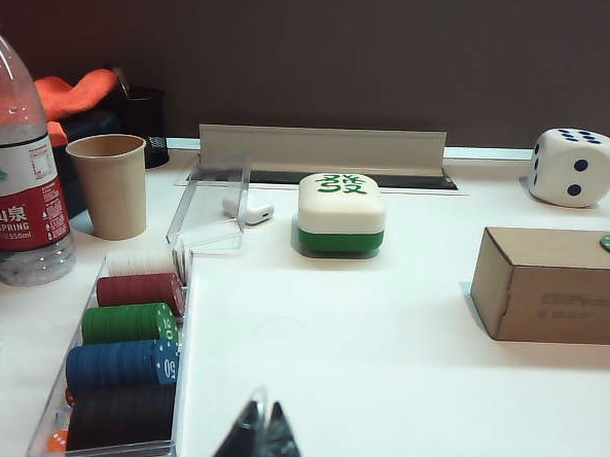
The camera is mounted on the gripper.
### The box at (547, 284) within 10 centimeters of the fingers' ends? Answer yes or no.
no

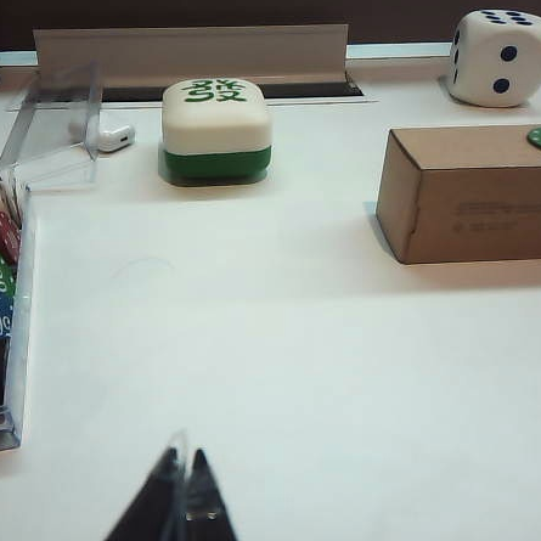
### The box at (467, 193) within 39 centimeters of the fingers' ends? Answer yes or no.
yes

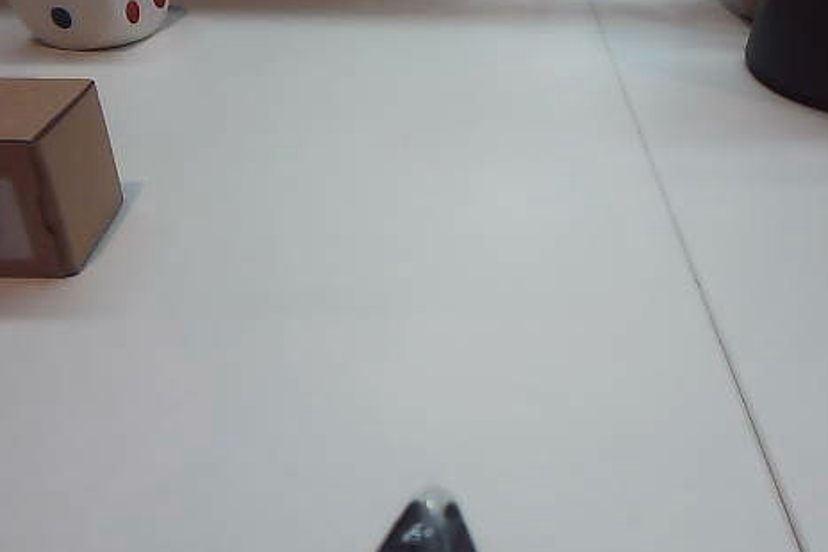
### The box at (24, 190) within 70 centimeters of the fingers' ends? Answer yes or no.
yes

